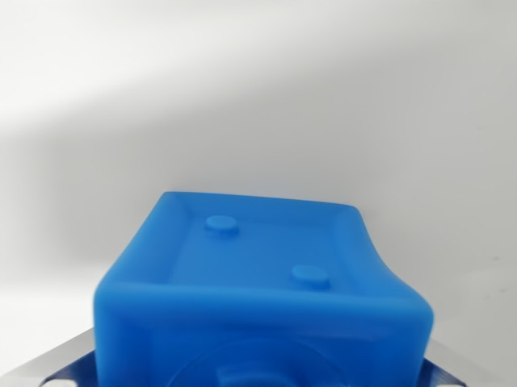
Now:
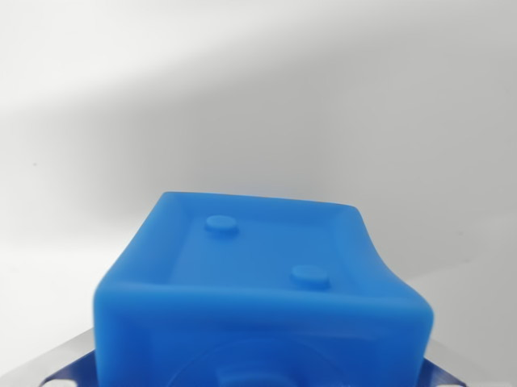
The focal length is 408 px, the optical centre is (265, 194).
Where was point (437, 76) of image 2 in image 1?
[476, 72]
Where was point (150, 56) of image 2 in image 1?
[122, 48]
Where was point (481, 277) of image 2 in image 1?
out of view
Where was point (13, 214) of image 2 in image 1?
out of view
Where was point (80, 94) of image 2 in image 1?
[37, 95]
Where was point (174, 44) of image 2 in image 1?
[151, 32]
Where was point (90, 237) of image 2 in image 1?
[55, 266]
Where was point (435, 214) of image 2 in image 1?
[469, 238]
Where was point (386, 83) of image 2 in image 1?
[413, 80]
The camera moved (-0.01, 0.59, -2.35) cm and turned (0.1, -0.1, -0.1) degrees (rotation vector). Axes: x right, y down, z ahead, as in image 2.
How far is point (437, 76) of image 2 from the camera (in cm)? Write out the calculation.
In image 1: (476, 72)
Lens distortion: small
Corrected for the turn = (476, 72) rotated by (-0.1, 0.1, 0.1) degrees = (477, 73)
Disparity in x = 477 - 437 = 40 px
Pixels from centre = 477 - 265 = 212 px
Depth = (focal length × move right - pixels from centre × move ahead) / disparity = (408 × (-0.01) - 212 × (-2.35)) / 40 = (-4.08 - (-498.2)) / 40 = 494.12 / 40 = 12.4 cm
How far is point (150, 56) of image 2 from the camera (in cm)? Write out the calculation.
In image 1: (122, 48)
Lens distortion: small
Corrected for the turn = (122, 48) rotated by (-0.1, 0.1, 0.1) degrees = (123, 49)
Disparity in x = 123 - 150 = -27 px
Pixels from centre = 123 - 265 = -142 px
Depth = (focal length × move right - pixels from centre × move ahead) / disparity = (408 × (-0.01) - (-142) × (-2.35)) / (-27) = (-4.08 - 333.7) / (-27) = -337.78 / (-27) = 12.5 cm
